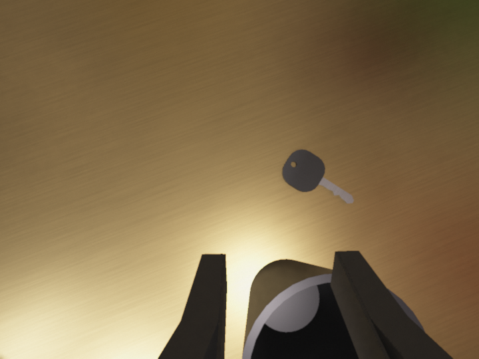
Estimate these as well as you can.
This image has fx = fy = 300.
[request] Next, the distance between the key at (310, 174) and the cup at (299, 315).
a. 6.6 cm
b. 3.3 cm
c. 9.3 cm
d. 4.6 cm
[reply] c. 9.3 cm
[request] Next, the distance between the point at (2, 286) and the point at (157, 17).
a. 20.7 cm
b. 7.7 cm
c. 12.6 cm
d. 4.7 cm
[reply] a. 20.7 cm
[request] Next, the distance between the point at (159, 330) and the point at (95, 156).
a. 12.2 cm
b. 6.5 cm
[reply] a. 12.2 cm
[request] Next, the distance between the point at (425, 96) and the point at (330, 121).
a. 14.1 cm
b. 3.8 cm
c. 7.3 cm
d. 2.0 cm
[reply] c. 7.3 cm
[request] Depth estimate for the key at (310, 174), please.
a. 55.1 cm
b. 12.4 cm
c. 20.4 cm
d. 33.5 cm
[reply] c. 20.4 cm
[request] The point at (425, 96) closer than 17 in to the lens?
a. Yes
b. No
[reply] a. Yes
